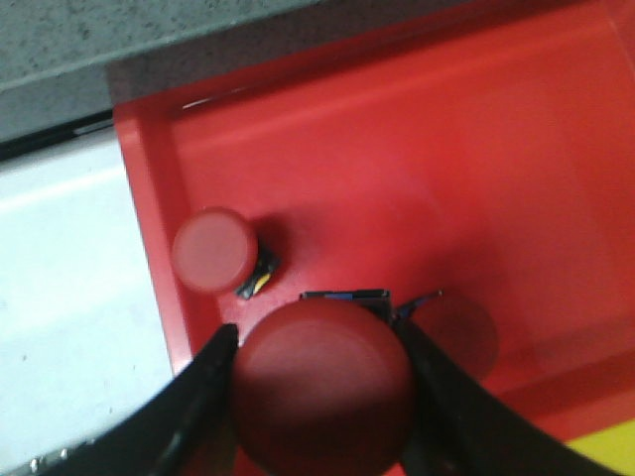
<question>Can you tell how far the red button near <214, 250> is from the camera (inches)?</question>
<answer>Around 8.5 in.</answer>
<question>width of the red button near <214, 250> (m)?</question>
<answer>Maybe 0.038 m.</answer>
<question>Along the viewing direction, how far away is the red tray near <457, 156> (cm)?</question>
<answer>It's roughly 29.6 cm from the lens.</answer>
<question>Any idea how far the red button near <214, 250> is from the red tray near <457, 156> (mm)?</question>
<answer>That's roughly 162 mm.</answer>
